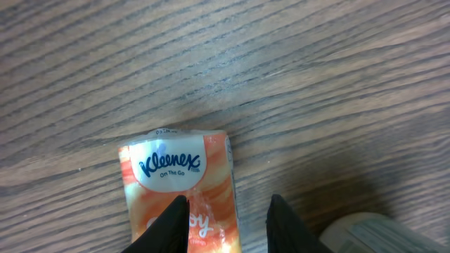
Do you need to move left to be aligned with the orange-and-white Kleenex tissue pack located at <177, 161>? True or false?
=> True.
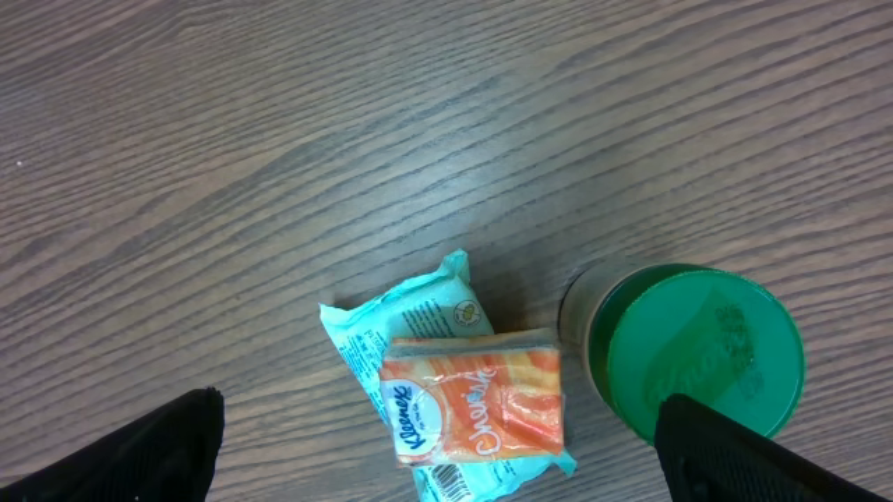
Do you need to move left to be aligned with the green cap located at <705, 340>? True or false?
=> False.
